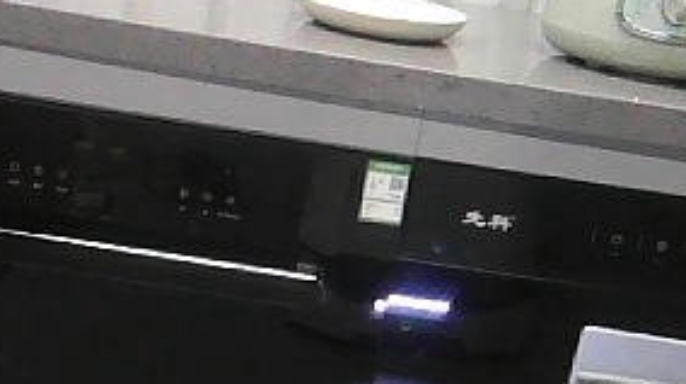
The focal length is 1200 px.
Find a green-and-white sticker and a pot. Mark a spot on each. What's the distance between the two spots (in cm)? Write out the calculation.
Green-and-white sticker: at (387, 179), depth ≈ 121.7 cm
Pot: at (634, 8), depth ≈ 123.5 cm
Difference in the image plane ≈ 31.0 cm
Depth difference = 123.5 - 121.7 = 1.8 cm
Distance = √(difference in the image plane² + depth difference²) = √(31.0² + 1.8²) = 31.1 cm
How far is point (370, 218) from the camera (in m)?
1.233
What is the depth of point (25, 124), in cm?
120.6
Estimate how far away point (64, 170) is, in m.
1.224
